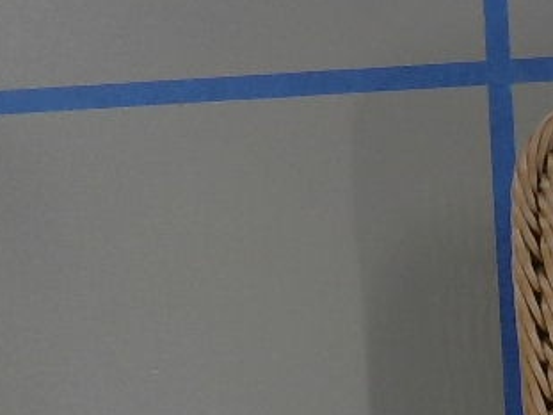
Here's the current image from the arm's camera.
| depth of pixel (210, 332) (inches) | 13.8 |
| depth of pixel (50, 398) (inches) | 14.1 |
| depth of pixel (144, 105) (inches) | 14.0 |
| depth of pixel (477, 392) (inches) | 13.2 |
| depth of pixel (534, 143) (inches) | 10.8 |
